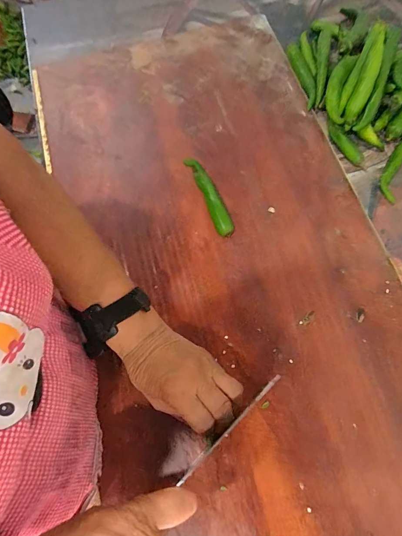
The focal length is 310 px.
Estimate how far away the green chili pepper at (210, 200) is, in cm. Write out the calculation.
Endpoints: (191, 158), (228, 236)
Real span ≈ 11.4 cm
Apparent span = √((228 - 191)² + (236 - 158)²) = 86 px
Distance from the camera = focal length × real span / apparent span = 310 × 11.4 / 86 = 41.1 cm
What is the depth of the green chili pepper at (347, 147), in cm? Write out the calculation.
Endpoints: (327, 125), (363, 165)
Real span ≈ 7.8 cm
Apparent span = √((363 - 327)² + (165 - 125)²) = 54 px
Distance from the camera = focal length × real span / apparent span = 310 × 7.8 / 54 = 44.8 cm
